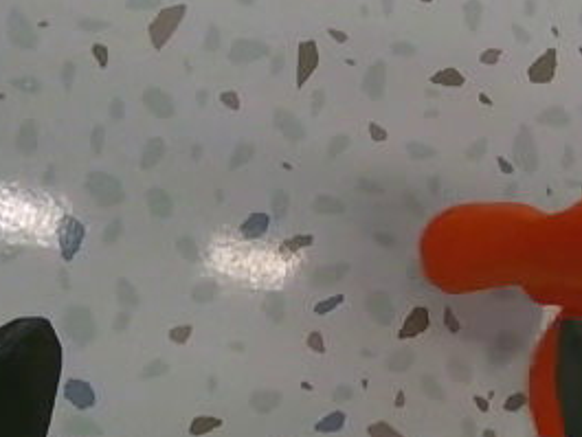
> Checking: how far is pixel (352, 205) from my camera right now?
About 44.2 cm.
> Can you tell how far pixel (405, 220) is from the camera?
About 44.6 cm.
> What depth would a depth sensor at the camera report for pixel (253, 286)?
About 42.8 cm.
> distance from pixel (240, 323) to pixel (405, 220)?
About 10.1 cm.
